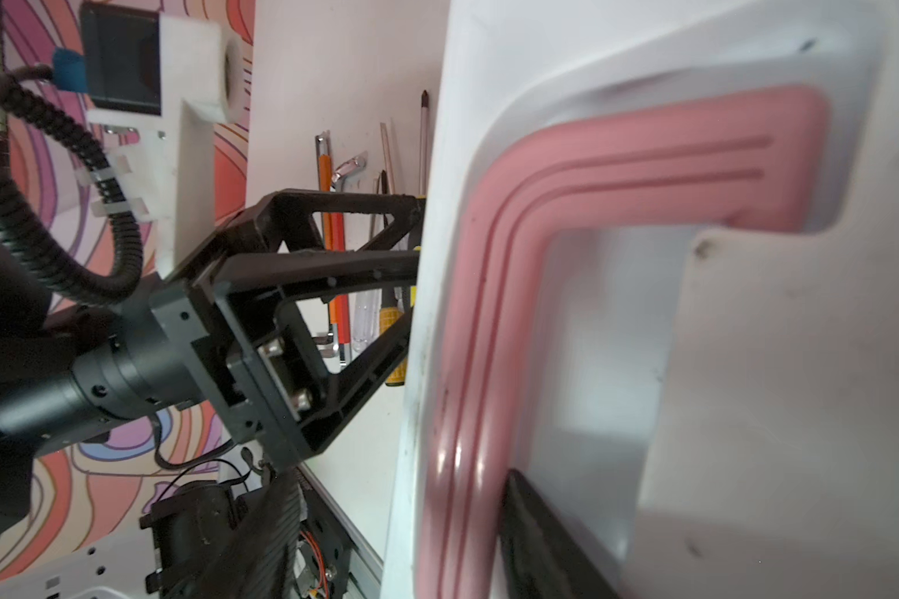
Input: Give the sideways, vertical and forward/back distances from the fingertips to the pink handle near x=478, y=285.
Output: 1.9 centimetres right / 4.8 centimetres up / 1.1 centimetres forward
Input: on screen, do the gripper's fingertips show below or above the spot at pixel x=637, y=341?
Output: below
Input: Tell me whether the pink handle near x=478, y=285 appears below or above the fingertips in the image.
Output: above
